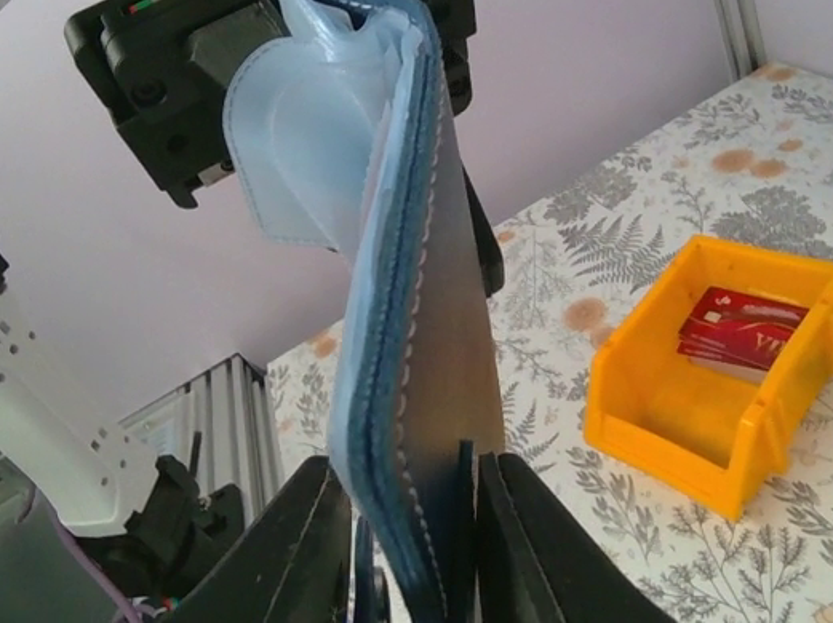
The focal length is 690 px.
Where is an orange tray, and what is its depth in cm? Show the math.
Pixel: (696, 424)
Opposite edges: (652, 474), (790, 255)
Apparent size = sqrt((790 - 652)**2 + (474 - 255)**2) = 259 px
True size ~ 18.2 cm
Depth = focal length * true size / apparent size = 690 * 18.2 / 259 = 48.5 cm
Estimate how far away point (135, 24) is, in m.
0.153
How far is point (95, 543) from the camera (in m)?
0.489
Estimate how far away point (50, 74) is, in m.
0.652
